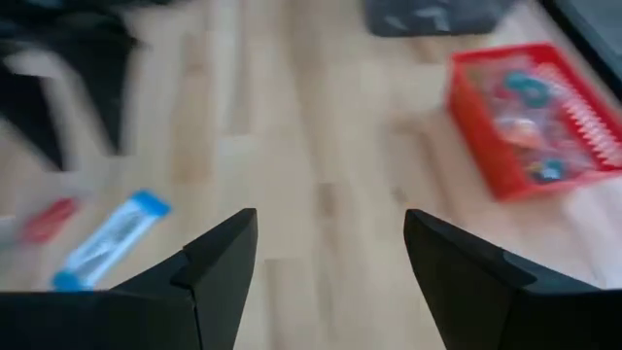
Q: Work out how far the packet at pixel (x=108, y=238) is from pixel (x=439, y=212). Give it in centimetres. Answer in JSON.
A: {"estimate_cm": 27.9}
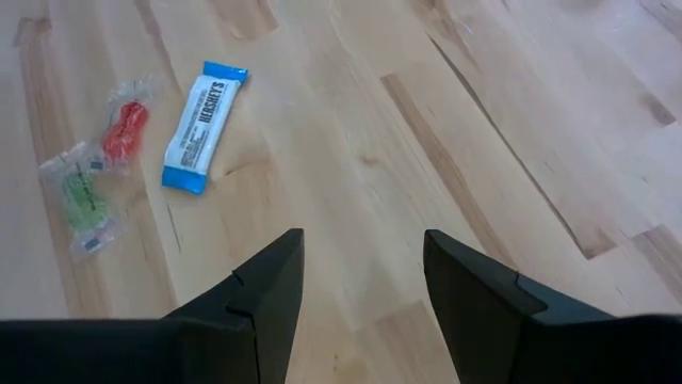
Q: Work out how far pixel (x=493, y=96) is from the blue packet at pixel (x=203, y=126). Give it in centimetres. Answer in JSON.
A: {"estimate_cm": 18.9}
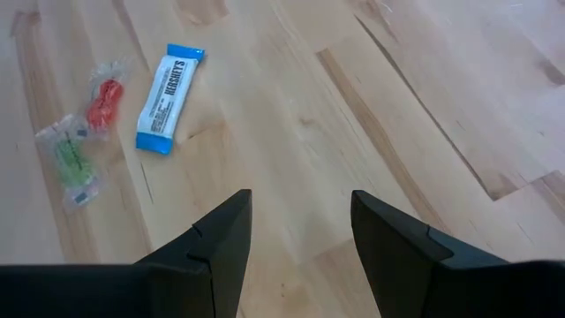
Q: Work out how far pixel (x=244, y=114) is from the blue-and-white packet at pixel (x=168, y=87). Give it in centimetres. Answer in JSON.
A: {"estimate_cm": 6.8}
